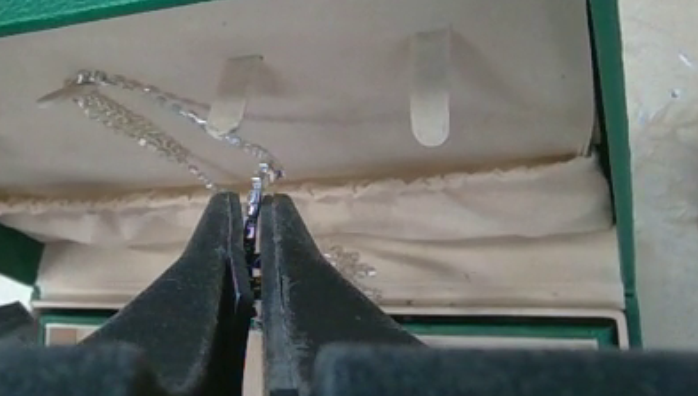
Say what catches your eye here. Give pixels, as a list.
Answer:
- chain (146, 137)

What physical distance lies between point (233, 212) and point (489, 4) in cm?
5.9

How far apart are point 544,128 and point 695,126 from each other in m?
0.135

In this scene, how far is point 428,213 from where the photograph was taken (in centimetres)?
22.6

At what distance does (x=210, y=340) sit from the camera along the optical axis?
79mm

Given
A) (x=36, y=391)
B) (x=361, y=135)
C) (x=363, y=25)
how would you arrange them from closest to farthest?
1. (x=36, y=391)
2. (x=363, y=25)
3. (x=361, y=135)

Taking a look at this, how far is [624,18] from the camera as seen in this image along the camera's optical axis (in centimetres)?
30.4

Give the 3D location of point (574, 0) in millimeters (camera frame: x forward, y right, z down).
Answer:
(137, 39, -35)

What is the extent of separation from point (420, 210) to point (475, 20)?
87mm

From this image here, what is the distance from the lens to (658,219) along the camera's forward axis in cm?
29.5

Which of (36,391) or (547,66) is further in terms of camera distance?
(547,66)

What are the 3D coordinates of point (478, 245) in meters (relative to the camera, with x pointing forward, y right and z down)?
(0.241, 0.038, 0.014)

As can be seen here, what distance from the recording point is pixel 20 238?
29.6cm

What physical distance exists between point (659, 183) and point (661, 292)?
0.127 feet

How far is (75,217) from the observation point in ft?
0.841

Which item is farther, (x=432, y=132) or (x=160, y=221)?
(x=160, y=221)

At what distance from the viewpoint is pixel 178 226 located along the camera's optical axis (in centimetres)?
24.9

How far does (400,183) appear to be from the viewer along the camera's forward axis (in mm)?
217
